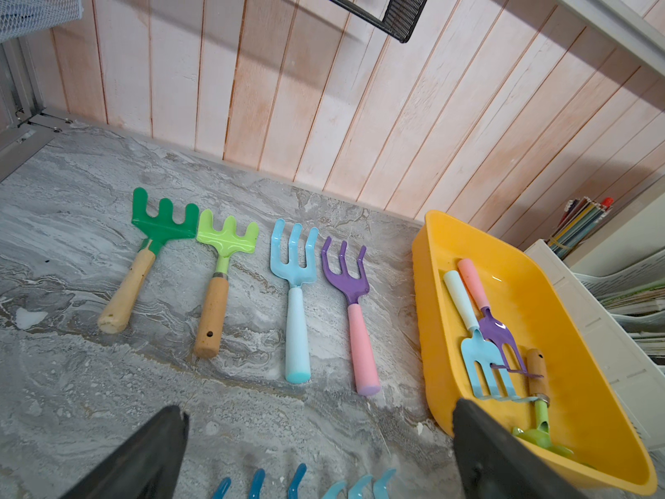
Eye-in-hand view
Input: How far are you from the dark-green rake at x=161, y=221? Measure from the fingertips. In inches, please. No need to be exact. Don't use digits.
Output: twelve inches
Input: How far do the fingertips need to slide left or right to match up with the lime-green rake at x=227, y=235 (inches)? No need to be exact. Don't use digits.
Output: left four inches
Input: Report fingertip-to-back-row pale-blue rake at x=294, y=258 range. In inches, please. No need to be exact. Don't use digits.
Output: twelve inches
Input: What distance is the purple rake at x=346, y=277 from the robot's fingertips (inches)? No need to be exact. Don't use digits.
Output: twelve inches
